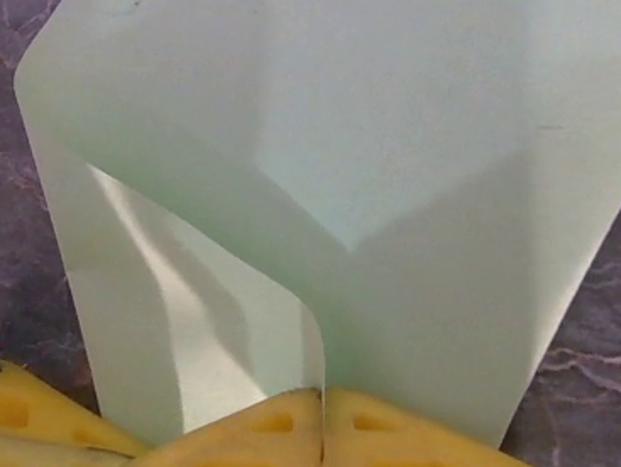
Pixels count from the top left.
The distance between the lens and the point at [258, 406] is 8.5 centimetres.
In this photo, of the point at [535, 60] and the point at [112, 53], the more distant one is the point at [112, 53].
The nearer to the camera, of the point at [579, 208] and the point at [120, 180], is the point at [579, 208].
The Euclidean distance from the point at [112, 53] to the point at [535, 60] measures 7.3 centimetres.
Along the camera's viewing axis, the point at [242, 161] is 10.3 centimetres out.
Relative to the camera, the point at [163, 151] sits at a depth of 11.1 centimetres.
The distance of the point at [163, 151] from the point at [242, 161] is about 1.6 centimetres.
